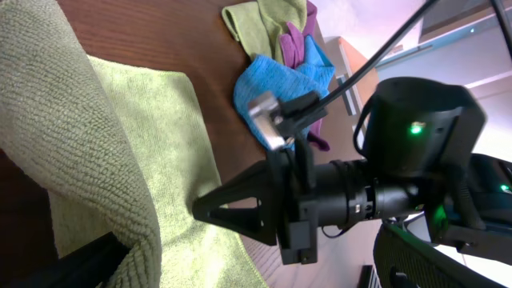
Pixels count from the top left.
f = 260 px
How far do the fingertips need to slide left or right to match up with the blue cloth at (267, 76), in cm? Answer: 1.5 cm right
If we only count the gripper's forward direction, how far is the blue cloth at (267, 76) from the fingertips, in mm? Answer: 347 mm
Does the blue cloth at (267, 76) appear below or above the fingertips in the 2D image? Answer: above
